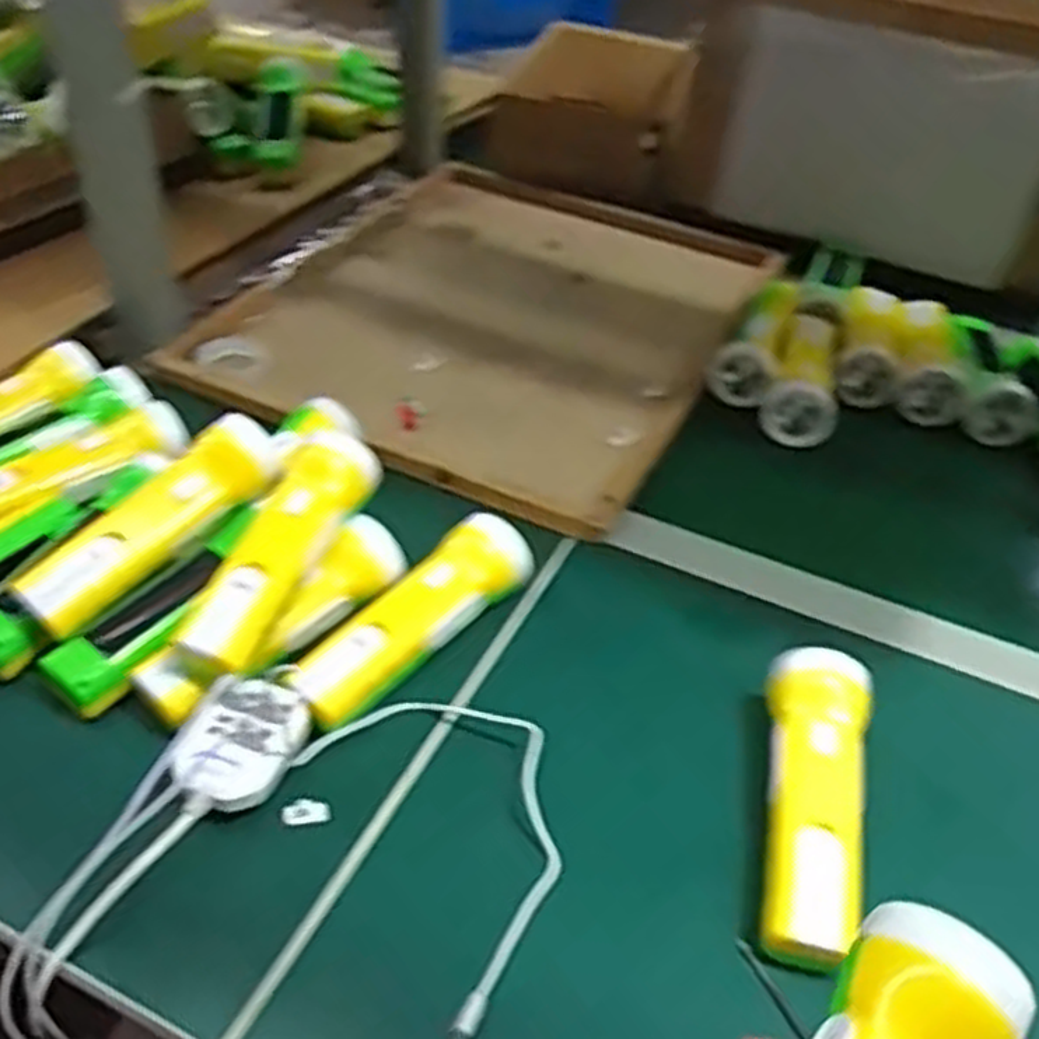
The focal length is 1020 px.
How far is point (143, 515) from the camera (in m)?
0.588
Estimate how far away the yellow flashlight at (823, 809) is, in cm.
53.6
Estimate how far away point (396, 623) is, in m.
0.595
